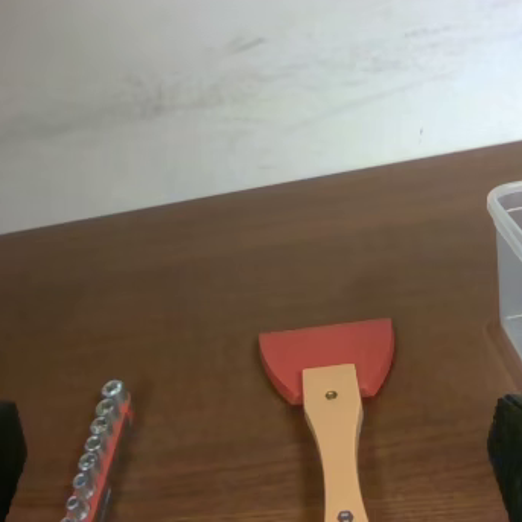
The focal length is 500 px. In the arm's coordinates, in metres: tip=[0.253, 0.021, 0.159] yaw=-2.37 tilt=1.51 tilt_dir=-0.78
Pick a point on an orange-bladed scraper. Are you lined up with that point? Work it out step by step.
Orange-bladed scraper: at (324, 361)
Going straight down, the gripper lands: below the image
Error right in the image ≈ 0.012 m
Error up in the image ≈ 0.183 m
Image right, in the arm's axes = (cos(yaw), sin(yaw)) = (cos(-2.37), sin(-2.37)) = (-0.717, -0.697)
Image up, in the arm's axes = (-sin(yaw), cos(yaw)) = (0.697, -0.717)
Move = error right * image right + error up * image up = 0.012 * (-0.717, -0.697) + 0.183 * (0.697, -0.717) = (0.119, -0.140) m
New position = tip + move = (0.253, 0.021) + (0.119, -0.140) = (0.372, -0.119) m
Length of the move = sqrt(0.119^2 + (-0.140)^2) = 0.184 m
Lined up (within 0.02 m)? 0.184 >= 0.02, so no
